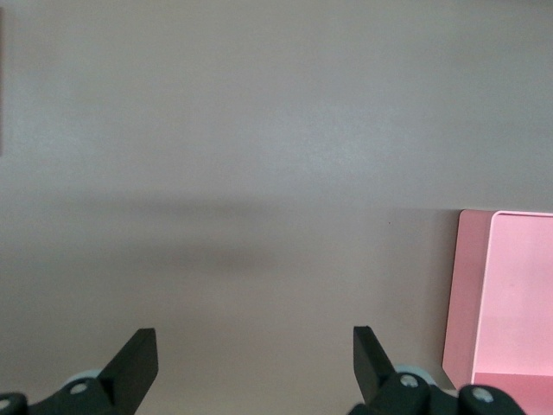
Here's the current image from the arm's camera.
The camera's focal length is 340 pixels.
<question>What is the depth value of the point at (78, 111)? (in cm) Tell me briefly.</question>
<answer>The point at (78, 111) sits about 55.2 cm away.</answer>
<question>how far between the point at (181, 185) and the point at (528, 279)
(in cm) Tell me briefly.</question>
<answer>Best guess: 62.8 cm.</answer>
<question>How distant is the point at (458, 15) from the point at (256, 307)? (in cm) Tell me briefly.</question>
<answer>Close to 59.3 cm.</answer>
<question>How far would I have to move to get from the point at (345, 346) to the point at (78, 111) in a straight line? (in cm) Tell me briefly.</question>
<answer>I get 61.3 cm.</answer>
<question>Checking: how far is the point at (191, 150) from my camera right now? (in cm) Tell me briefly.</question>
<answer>56.1 cm.</answer>
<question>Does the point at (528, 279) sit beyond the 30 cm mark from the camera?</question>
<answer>Yes.</answer>
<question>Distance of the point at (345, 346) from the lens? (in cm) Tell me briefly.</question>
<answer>Somewhere near 59.9 cm.</answer>
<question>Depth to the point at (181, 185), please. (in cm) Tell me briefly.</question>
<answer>56.7 cm, roughly.</answer>
